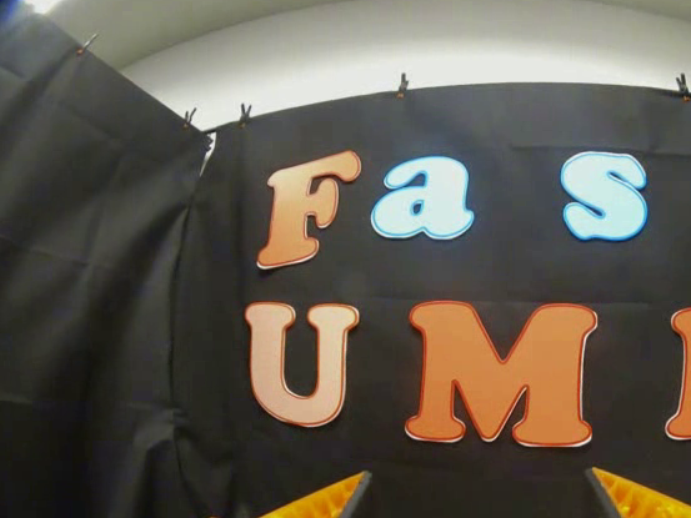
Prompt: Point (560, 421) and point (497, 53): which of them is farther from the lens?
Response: That would be point (497, 53).

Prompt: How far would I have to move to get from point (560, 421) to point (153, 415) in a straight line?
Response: Close to 96.5 centimeters.

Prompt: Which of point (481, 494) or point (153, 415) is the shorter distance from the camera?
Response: Looks like point (481, 494).

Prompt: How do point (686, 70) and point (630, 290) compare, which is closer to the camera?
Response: The nearer one is point (630, 290).

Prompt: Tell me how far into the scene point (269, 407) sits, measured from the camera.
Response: It's 89.3 centimeters away.

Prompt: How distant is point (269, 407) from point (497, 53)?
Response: About 122.8 centimeters, straight-line.

